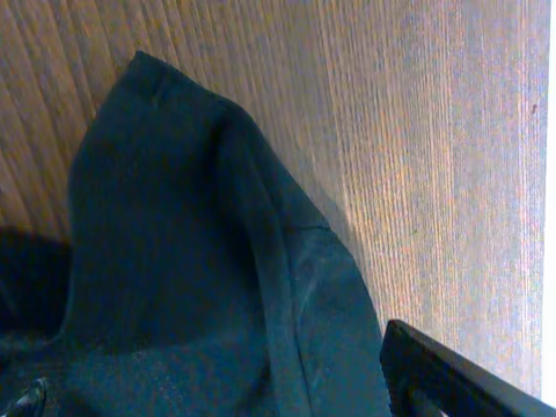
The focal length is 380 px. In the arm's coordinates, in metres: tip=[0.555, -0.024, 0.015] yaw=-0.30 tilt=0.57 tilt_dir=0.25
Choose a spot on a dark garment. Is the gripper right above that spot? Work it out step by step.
Dark garment: at (203, 316)
Spot straight below the gripper: (190, 311)
Offset right in the image ≈ 0.004 m
Offset up in the image ≈ -0.002 m
Image right, in the arm's axes = (cos(yaw), sin(yaw)) = (cos(-0.30), sin(-0.30)) = (0.955, -0.296)
Image up, in the arm's axes = (-sin(yaw), cos(yaw)) = (0.296, 0.955)
Move = offset right × image right + offset up × image up = 0.004 × (0.955, -0.296) + (-0.002) × (0.296, 0.955) = (0.003, -0.003) m
Goal = tip + move = (0.555, -0.024) + (0.003, -0.003) = (0.558, -0.027) m
Length of the move = √(0.003² + (-0.003)²) = 0.004 m
Lined up (within 0.02 m)? 0.004 < 0.02, so yes
